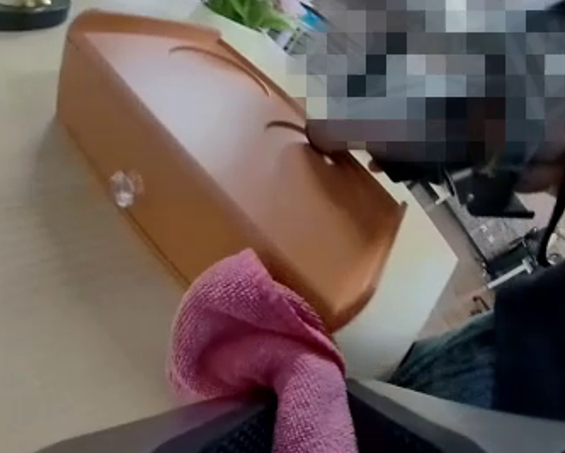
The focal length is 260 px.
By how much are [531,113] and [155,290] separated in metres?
0.228

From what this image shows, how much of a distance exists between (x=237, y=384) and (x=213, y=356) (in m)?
0.015

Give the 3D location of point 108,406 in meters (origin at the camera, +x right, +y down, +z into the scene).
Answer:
(-0.081, 0.078, 0.089)

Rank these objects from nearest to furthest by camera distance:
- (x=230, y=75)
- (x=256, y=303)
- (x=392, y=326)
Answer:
1. (x=256, y=303)
2. (x=230, y=75)
3. (x=392, y=326)

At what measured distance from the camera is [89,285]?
117 mm

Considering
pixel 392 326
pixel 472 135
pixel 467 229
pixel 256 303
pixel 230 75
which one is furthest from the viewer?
pixel 467 229

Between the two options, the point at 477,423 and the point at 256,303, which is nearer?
the point at 477,423

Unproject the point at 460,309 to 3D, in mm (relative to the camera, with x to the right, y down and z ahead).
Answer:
(1784, 805, 2155)

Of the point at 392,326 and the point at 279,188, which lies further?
the point at 392,326

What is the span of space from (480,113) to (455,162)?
43 mm

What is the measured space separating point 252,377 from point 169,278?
8.2 cm

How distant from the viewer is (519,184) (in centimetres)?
14.2

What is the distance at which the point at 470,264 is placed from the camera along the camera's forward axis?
3.237 meters

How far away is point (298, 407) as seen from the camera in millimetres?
72

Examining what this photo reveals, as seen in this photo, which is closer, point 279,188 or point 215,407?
point 215,407

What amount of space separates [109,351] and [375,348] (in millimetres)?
195

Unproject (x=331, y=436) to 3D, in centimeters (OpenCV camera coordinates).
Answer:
(1.5, 6.8, 6.6)

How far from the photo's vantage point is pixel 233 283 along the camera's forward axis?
9.5 centimetres

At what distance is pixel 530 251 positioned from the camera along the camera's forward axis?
2.991 m

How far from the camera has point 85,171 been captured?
15.4cm

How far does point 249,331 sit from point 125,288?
0.080 meters

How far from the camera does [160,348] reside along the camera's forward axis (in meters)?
0.118

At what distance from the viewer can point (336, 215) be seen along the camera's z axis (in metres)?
0.144
